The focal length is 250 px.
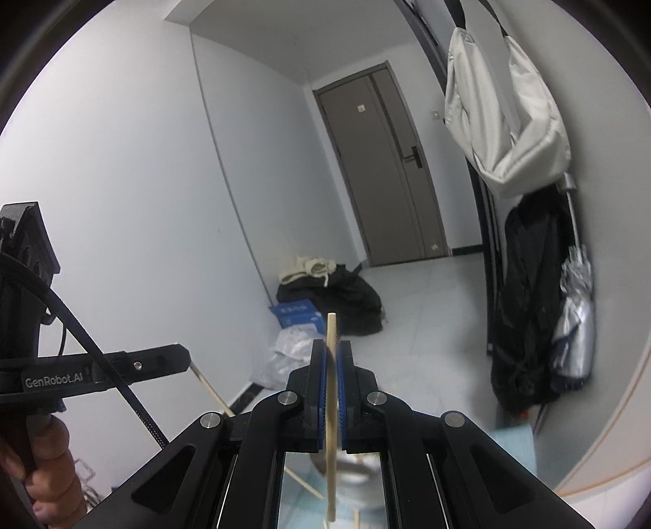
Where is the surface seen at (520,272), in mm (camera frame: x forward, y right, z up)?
(304, 287, 15)

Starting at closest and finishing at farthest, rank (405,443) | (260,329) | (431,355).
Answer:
(405,443), (431,355), (260,329)

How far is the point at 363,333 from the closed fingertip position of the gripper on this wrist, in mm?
1395

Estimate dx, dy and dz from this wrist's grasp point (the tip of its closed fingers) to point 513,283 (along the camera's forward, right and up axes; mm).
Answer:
(189, 283, 34)

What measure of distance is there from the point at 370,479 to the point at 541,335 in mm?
345

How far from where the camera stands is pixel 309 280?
1.39m

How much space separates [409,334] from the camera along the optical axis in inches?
53.01

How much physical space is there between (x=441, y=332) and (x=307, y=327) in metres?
0.75

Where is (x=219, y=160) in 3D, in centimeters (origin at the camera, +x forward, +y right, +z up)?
(118.3, -63.0, 68.0)

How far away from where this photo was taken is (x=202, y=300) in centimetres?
104.3

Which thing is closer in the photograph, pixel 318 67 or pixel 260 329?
pixel 260 329

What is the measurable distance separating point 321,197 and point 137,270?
1.68 metres

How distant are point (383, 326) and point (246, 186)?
46.99 inches

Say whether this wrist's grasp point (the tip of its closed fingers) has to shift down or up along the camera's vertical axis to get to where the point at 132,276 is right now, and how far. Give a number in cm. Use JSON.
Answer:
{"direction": "up", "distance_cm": 5.7}

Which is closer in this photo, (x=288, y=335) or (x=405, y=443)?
(x=405, y=443)

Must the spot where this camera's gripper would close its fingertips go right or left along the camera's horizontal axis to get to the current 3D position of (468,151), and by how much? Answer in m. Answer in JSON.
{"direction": "right", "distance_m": 0.208}

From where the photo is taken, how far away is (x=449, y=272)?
194.9 centimetres

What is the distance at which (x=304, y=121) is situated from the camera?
2041 millimetres

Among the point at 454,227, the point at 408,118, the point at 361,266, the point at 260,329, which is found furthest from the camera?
the point at 361,266

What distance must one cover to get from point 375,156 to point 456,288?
1455mm

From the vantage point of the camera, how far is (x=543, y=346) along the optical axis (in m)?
0.30

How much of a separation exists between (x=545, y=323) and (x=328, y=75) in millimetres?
2771

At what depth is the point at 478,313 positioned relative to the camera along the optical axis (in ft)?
4.16

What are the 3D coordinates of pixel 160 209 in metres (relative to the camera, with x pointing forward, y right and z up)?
(0.880, -0.754, 0.320)

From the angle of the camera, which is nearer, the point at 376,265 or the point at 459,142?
the point at 459,142

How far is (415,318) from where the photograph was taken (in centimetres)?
148.3

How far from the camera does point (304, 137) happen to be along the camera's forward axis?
2010mm
